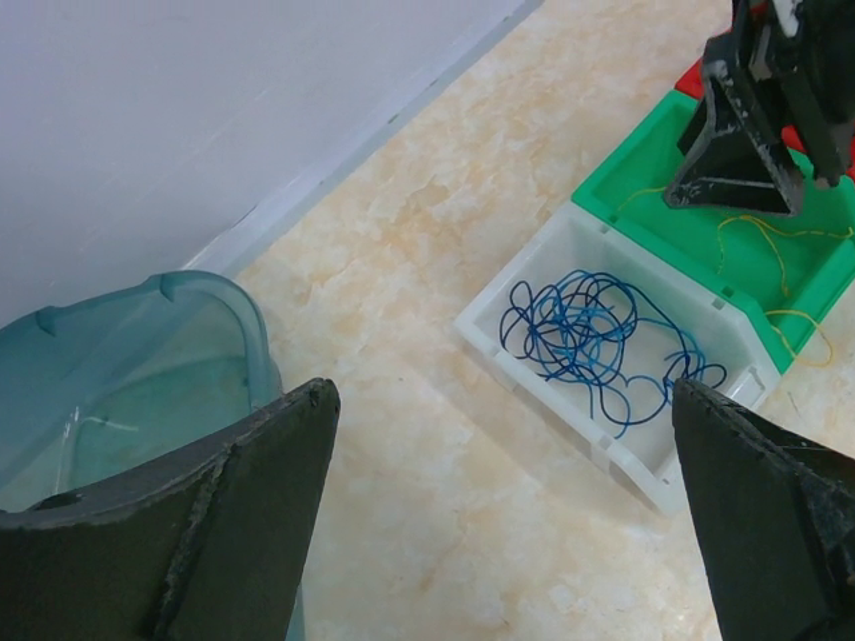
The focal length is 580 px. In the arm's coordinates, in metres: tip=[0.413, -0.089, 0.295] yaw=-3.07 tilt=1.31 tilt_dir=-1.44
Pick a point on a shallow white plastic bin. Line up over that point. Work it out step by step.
Shallow white plastic bin: pixel (573, 243)
Spot straight below the gripper: (588, 515)
Gap right in the image ≈ 0.005 m (measured in the arm's xy plane; from this camera angle, the point appears left of the landing spot)
Gap up in the image ≈ 0.177 m
Image right, in the arm's axes = (cos(yaw), sin(yaw)) = (cos(-3.07), sin(-3.07)) = (-0.997, -0.072)
Image up, in the arm's axes = (-sin(yaw), cos(yaw)) = (0.072, -0.997)
Move = gap right × image right + gap up × image up = 0.005 × (-0.997, -0.072) + 0.177 × (0.072, -0.997) = (0.008, -0.177) m
New position = tip + move = (0.413, -0.089) + (0.008, -0.177) = (0.421, -0.266) m
Length of the move = √(0.008² + (-0.177)²) = 0.177 m
Lined up before moving (within 0.02 m)? 0.177 ≥ 0.02, so no
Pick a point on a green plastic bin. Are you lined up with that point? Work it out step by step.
Green plastic bin: pixel (754, 261)
Spot straight below the gripper: (588, 515)
Gap right in the image ≈ 0.137 m
Gap up in the image ≈ 0.184 m
Image right, in the arm's axes = (cos(yaw), sin(yaw)) = (cos(-3.07), sin(-3.07)) = (-0.997, -0.072)
Image up, in the arm's axes = (-sin(yaw), cos(yaw)) = (0.072, -0.997)
Move = gap right × image right + gap up × image up = 0.137 × (-0.997, -0.072) + 0.184 × (0.072, -0.997) = (-0.123, -0.193) m
New position = tip + move = (0.413, -0.089) + (-0.123, -0.193) = (0.290, -0.282) m
Length of the move = √((-0.123)² + (-0.193)²) = 0.229 m
Lined up (within 0.02 m)? 0.229 ≥ 0.02, so no
